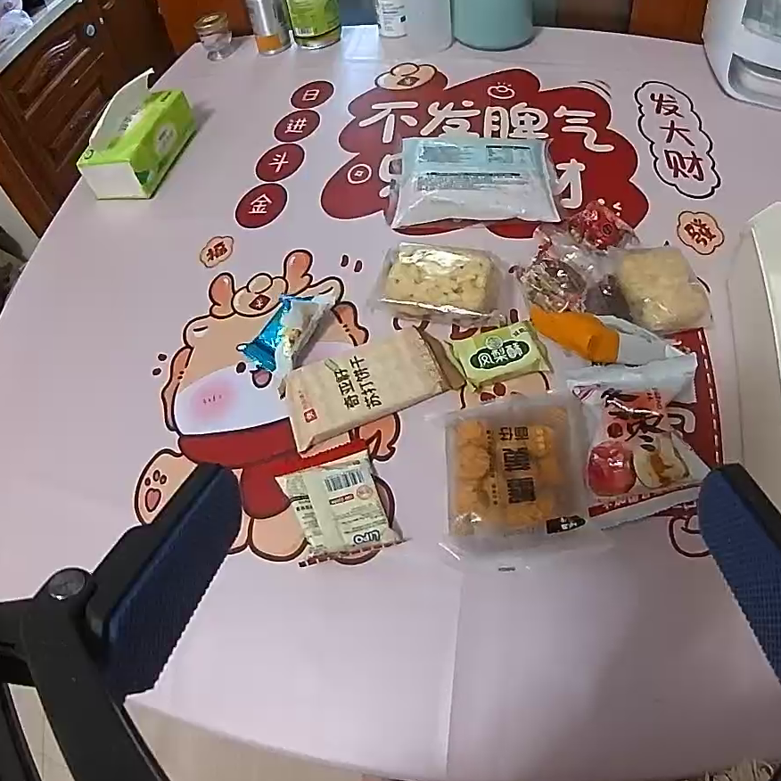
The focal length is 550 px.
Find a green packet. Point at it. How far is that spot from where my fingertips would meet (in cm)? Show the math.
Where the fingertips would meet: at (462, 456), depth ≈ 13.1 cm
Green packet: at (494, 355), depth ≈ 40.4 cm
Ahead = object depth − fingertip depth = 40.4 − 13.1 = 27.3 cm
Right of the fingertips ≈ 2.3 cm
Down from the fingertips ≈ -0.4 cm
Total distance = √(ahead² + right² + down²) = √(27.3² + 2.3² + (-0.4)²) = 27.4 cm
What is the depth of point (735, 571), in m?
0.09
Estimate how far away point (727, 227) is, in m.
0.49
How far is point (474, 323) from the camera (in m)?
0.43
